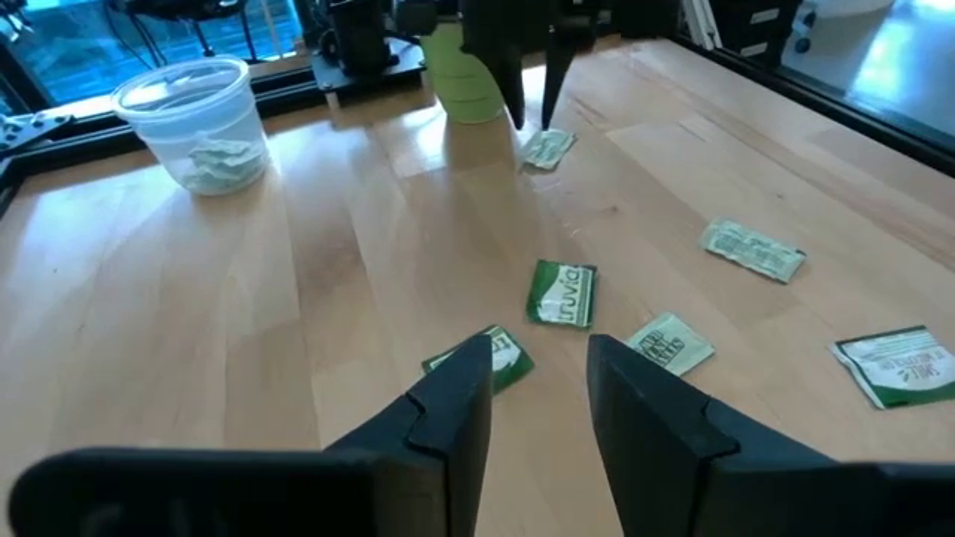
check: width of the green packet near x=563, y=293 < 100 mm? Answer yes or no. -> Yes.
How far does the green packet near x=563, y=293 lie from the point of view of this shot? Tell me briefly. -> About 306 mm from the camera.
